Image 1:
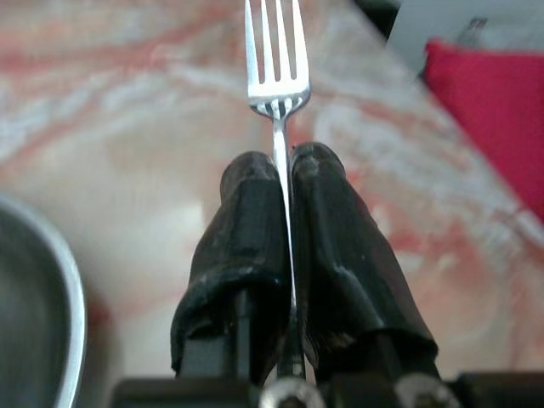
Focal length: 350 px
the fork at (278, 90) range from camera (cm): 12.2
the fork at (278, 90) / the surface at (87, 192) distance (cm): 14.4
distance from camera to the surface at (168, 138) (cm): 24.6
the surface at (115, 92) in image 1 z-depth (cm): 27.6
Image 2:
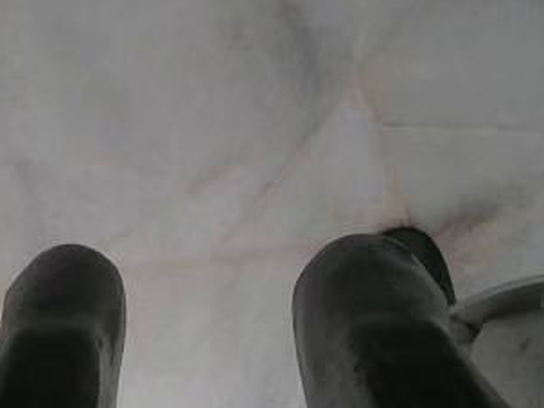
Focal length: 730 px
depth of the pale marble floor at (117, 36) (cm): 61.0
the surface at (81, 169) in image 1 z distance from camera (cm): 21.7
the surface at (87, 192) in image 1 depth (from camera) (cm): 20.5
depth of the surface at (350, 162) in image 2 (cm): 60.9
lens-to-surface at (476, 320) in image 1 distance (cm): 18.4
